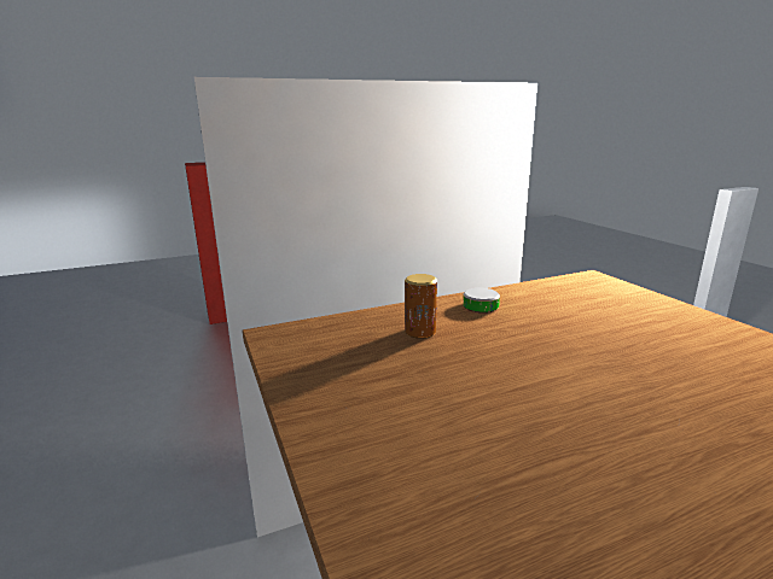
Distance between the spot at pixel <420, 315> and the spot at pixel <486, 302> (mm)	208 millimeters
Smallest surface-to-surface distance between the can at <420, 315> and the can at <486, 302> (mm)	134 millimeters
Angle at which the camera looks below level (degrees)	20°
